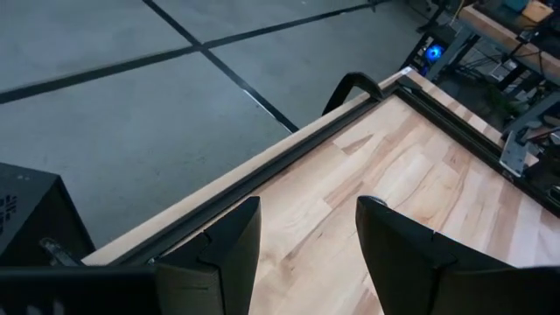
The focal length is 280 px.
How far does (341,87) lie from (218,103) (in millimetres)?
1192

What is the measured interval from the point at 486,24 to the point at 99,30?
90.77 inches

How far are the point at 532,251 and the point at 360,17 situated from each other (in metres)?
3.367

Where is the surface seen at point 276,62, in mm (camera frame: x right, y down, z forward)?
(-46, -754, 2185)

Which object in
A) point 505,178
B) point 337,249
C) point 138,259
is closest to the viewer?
point 138,259

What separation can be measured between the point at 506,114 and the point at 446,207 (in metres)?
2.708

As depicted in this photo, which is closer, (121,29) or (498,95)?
(121,29)

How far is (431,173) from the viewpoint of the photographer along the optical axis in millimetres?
555

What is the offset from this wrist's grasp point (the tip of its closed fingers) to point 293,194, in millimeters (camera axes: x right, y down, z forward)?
(6, 32, 311)

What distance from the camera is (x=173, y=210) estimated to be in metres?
0.343

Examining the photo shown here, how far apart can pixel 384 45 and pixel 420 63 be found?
30.25 inches

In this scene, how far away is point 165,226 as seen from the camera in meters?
0.322

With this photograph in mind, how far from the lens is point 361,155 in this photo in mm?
523

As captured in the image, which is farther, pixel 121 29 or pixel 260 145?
pixel 121 29

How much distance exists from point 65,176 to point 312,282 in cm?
126.2

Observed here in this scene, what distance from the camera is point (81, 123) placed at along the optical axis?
1348 mm

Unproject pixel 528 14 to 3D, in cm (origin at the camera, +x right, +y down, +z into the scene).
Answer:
(167.9, -99.6, 191.9)

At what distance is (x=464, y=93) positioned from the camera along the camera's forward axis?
2538mm

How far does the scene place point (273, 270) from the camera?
1.122 feet

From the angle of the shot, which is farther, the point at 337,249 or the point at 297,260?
the point at 337,249

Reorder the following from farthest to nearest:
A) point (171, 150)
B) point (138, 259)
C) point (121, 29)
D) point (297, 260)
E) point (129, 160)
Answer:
point (121, 29)
point (171, 150)
point (129, 160)
point (297, 260)
point (138, 259)

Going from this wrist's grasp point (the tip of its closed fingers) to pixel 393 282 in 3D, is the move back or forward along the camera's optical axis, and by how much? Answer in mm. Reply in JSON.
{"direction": "back", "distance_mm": 32}

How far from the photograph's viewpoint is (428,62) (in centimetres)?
227.7

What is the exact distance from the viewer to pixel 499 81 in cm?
273.7

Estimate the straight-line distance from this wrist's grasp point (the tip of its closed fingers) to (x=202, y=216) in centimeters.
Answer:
26.1

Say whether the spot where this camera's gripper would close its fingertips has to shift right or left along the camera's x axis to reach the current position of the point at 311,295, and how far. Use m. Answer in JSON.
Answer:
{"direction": "right", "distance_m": 0.025}

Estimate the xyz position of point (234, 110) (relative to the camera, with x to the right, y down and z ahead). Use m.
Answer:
(-0.295, -0.300, 1.714)
